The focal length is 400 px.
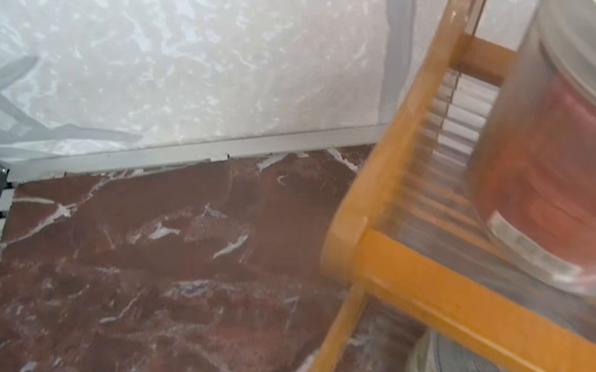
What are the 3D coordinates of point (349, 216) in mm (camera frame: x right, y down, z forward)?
(16, 9, 123)

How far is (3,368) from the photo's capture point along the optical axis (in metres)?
0.291

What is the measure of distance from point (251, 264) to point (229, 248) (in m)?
0.023

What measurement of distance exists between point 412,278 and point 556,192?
46 mm

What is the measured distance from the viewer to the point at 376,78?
372 mm

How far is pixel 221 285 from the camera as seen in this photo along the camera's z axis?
313 mm

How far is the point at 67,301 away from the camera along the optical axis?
31.4cm

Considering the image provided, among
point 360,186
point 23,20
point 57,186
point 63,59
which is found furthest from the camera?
point 57,186

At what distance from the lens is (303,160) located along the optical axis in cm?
37.1

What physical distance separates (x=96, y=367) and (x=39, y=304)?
0.224 ft

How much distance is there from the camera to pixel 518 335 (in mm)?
108

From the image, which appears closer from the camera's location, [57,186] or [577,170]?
[577,170]

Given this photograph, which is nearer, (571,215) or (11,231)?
(571,215)

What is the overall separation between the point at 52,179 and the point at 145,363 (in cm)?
18.5

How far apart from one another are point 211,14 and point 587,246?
0.285m

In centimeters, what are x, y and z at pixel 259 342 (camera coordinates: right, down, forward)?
(-2.6, 10.4, 28.8)

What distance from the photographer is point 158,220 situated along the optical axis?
1.137 ft

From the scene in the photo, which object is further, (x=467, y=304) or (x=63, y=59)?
(x=63, y=59)

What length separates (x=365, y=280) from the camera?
121mm

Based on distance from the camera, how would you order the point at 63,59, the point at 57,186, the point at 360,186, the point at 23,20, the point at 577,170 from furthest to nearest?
the point at 57,186 → the point at 63,59 → the point at 23,20 → the point at 360,186 → the point at 577,170

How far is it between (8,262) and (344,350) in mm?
267

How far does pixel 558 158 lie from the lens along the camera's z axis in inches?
3.96

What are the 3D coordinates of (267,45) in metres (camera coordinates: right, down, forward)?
(-0.023, -0.108, 0.336)
